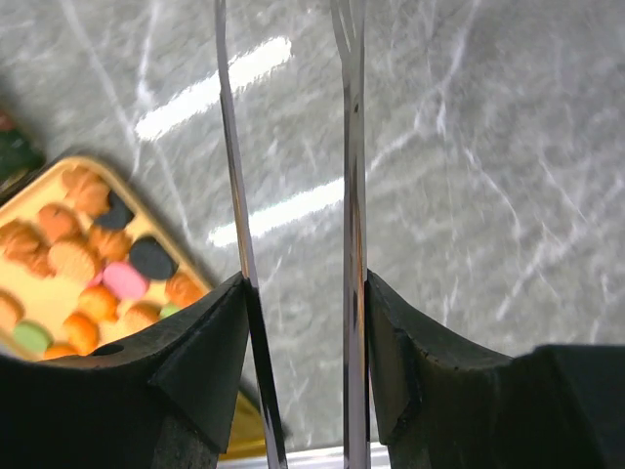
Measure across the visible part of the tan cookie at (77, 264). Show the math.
True span ≈ 4.5 cm
Opposite edges: (55, 242), (91, 278)
Apparent span = √((91 - 55)² + (278 - 242)²) = 51 px
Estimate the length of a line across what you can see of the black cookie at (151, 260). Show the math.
True span ≈ 4.4 cm
Opposite edges: (135, 241), (167, 278)
Apparent span = √((167 - 135)² + (278 - 241)²) = 49 px
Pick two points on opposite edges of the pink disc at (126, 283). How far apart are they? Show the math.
True span ≈ 4.3 cm
Opposite edges: (107, 266), (140, 296)
Apparent span = √((140 - 107)² + (296 - 266)²) = 45 px
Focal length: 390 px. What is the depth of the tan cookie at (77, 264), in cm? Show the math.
Distance = focal length × true span / apparent span = 390 × 4.5 / 51 = 34.4 cm
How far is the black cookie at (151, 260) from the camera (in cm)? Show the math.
Distance = focal length × true span / apparent span = 390 × 4.4 / 49 = 35.0 cm
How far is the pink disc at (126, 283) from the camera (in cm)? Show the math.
Distance = focal length × true span / apparent span = 390 × 4.3 / 45 = 37.3 cm
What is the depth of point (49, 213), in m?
0.35
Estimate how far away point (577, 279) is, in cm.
30.2
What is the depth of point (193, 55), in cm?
26.4
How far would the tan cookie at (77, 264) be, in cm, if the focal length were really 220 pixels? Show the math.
Distance = focal length × true span / apparent span = 220 × 4.5 / 51 = 19.4 cm
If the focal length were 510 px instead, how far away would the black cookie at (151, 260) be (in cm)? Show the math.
Distance = focal length × true span / apparent span = 510 × 4.4 / 49 = 45.8 cm
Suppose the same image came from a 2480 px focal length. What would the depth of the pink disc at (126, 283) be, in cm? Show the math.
Distance = focal length × true span / apparent span = 2480 × 4.3 / 45 = 237.0 cm
